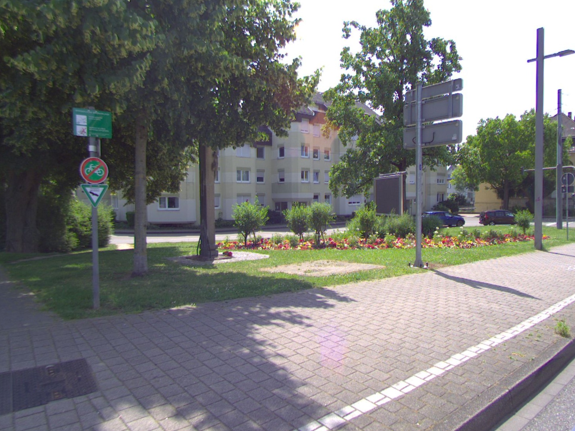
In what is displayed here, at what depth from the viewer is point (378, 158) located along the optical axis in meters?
26.1

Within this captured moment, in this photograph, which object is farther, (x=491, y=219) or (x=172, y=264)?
(x=491, y=219)

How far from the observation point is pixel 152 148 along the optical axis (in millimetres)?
12192

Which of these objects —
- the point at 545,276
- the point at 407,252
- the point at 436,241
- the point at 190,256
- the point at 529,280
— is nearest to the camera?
the point at 529,280

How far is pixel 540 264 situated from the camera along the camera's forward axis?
9.50 metres

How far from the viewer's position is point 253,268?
27.7 feet

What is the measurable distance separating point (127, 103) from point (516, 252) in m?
11.9

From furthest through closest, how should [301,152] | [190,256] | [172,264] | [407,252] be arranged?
[301,152] → [407,252] → [190,256] → [172,264]

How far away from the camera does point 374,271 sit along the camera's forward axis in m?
7.61

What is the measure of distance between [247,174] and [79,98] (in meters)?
37.7

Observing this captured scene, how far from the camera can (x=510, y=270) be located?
8.65 m

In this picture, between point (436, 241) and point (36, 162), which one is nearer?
point (36, 162)

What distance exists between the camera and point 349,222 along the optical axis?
58.3 ft

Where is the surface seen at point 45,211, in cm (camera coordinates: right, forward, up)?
(-937, 1525, 16)

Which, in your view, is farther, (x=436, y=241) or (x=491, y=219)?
(x=491, y=219)

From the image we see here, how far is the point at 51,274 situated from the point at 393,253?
27.9 feet

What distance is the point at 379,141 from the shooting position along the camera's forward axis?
902 inches

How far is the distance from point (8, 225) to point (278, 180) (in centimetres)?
3302

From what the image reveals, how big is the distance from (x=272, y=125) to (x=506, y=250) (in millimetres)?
9223

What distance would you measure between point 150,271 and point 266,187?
38365mm

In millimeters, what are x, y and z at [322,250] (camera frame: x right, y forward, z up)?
(1114, 12296, -1077)

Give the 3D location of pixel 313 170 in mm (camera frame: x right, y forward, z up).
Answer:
(3034, 44744, 4955)

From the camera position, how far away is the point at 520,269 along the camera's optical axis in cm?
862
